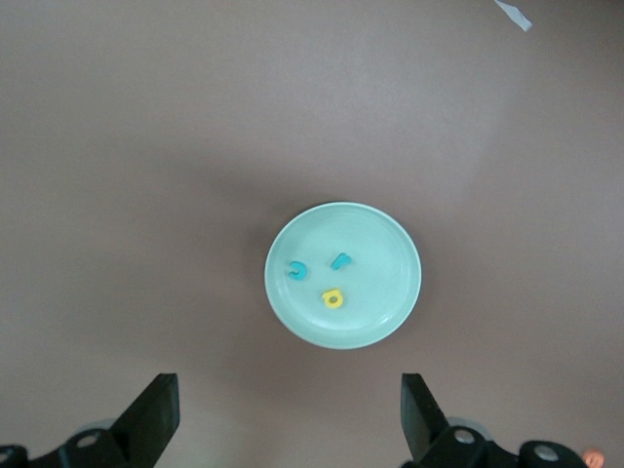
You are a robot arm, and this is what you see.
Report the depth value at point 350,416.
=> 56.0 cm
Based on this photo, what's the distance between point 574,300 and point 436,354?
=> 19.4 cm
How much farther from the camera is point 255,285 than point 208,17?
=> 8.5 cm
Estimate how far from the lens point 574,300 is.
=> 49.6 cm
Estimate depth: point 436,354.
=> 52.6 cm
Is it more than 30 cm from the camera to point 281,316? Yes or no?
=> Yes
